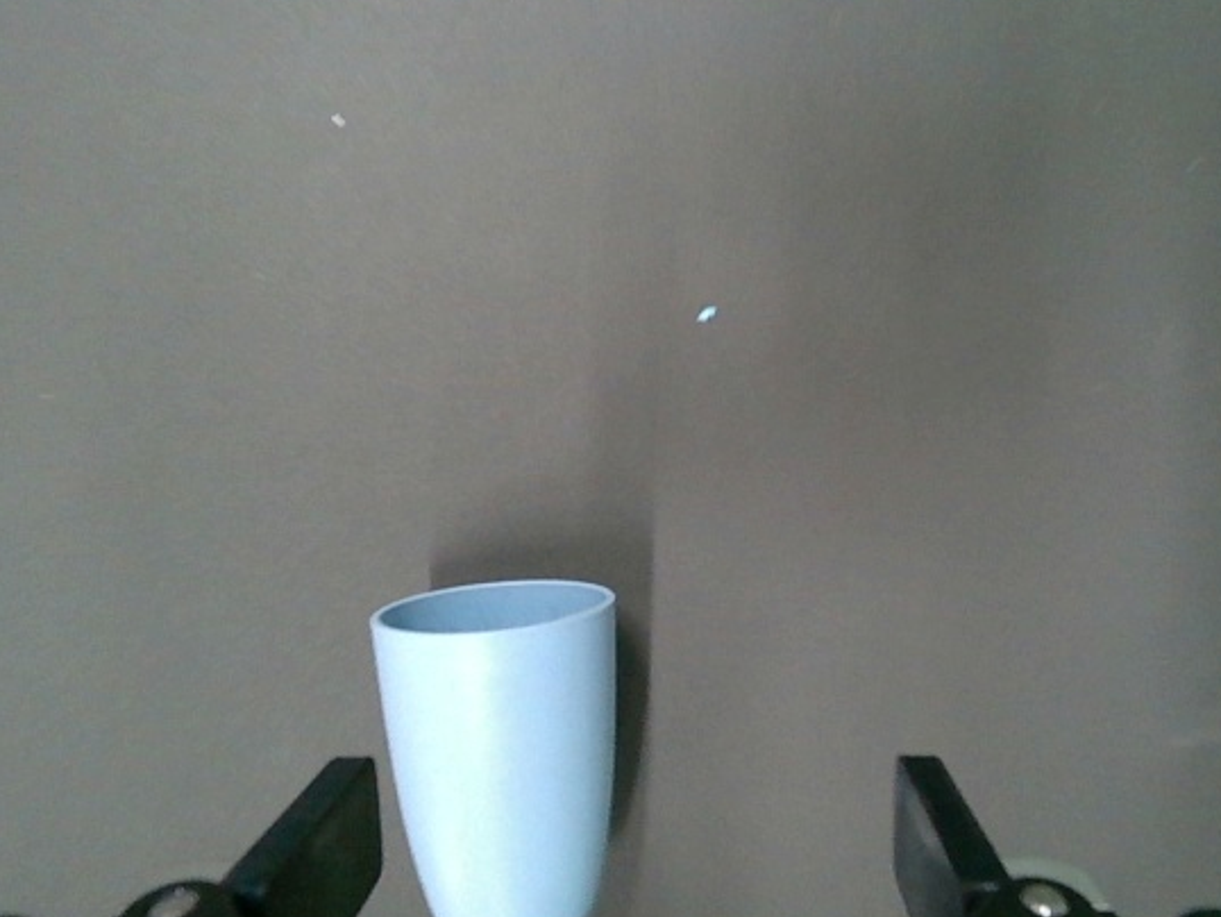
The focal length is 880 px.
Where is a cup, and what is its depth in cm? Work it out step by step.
Pixel: (498, 772)
Edges: (395, 779), (614, 759)
Apparent size = √((614 - 395)² + (779 - 759)²) = 220 px
Real size ≈ 6.7 cm
Depth = focal length × real size / apparent size = 880 × 6.7 / 220 = 26.8 cm
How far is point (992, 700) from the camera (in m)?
0.355
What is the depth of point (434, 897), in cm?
26.5
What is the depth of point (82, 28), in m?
0.321
